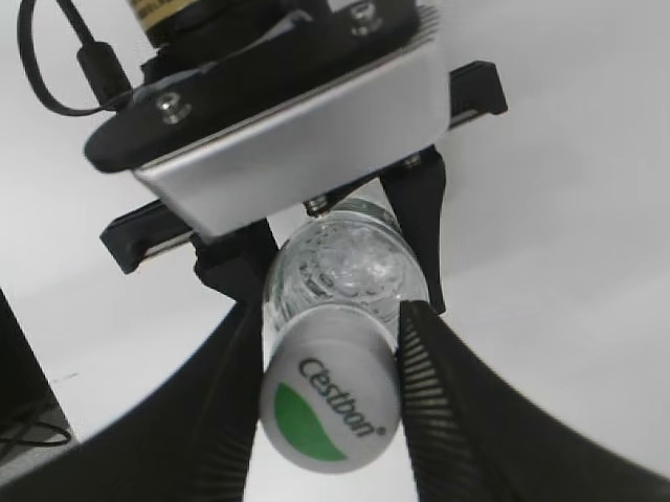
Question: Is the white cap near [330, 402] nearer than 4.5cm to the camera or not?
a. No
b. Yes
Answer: a.

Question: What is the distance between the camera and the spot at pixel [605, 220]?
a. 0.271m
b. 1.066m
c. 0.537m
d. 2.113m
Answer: a.

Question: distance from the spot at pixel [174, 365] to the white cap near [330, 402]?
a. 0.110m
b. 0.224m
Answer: b.

